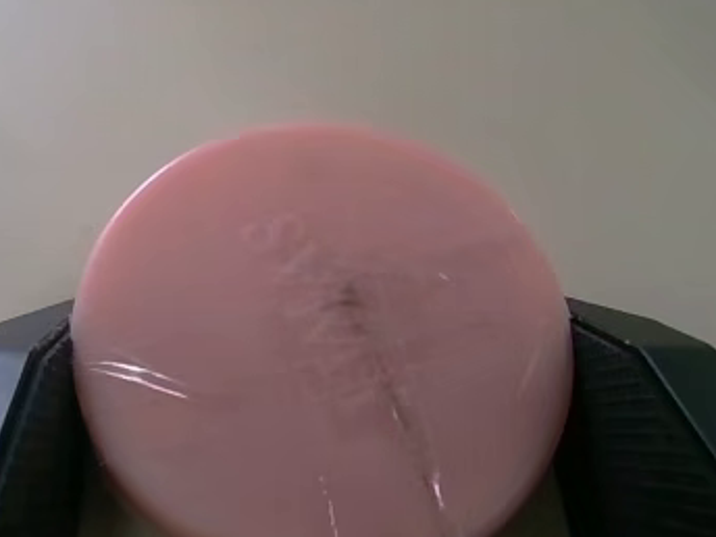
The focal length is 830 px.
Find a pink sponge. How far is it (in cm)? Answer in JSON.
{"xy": [325, 348], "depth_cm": 8.6}
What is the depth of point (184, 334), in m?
0.09
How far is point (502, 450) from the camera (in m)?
0.08
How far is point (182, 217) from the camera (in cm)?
9.4
